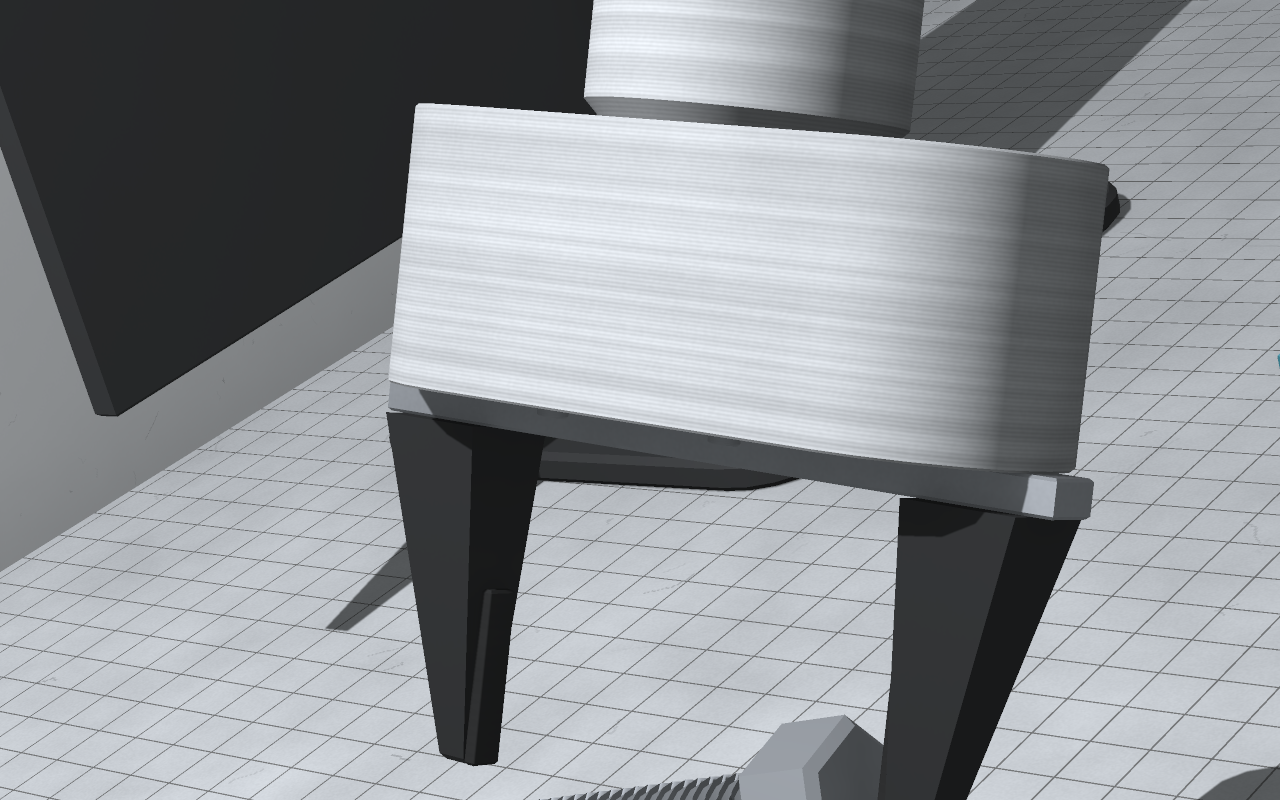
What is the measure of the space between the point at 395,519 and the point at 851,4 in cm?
48.7

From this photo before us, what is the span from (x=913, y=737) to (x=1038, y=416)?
5.1 centimetres

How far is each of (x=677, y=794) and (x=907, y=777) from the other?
0.144ft

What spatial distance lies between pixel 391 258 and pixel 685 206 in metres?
0.645

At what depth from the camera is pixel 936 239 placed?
0.416 meters

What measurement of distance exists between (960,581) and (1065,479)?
0.021 meters

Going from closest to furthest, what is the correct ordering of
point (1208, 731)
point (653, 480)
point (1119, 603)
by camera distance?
point (1208, 731) < point (1119, 603) < point (653, 480)

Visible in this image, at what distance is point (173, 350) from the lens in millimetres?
765

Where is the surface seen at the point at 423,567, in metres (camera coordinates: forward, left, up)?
(0.496, 0.036, -0.028)

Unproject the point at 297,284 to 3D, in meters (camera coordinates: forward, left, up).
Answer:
(0.799, 0.092, 0.031)

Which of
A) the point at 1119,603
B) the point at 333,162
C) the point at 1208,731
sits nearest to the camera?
the point at 1208,731

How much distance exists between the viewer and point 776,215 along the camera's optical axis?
1.402 feet

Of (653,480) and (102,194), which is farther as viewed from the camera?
(653,480)

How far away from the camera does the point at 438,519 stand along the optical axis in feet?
1.617

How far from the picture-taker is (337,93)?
80.9 centimetres

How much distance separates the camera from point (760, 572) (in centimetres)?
80.3

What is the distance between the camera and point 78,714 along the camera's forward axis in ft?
2.735

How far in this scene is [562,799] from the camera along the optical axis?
48.2cm

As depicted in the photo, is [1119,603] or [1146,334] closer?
[1119,603]

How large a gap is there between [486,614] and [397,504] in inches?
16.86

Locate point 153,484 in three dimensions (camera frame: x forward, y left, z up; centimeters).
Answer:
(99.0, 16.2, -2.8)

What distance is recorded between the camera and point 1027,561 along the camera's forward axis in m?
0.427
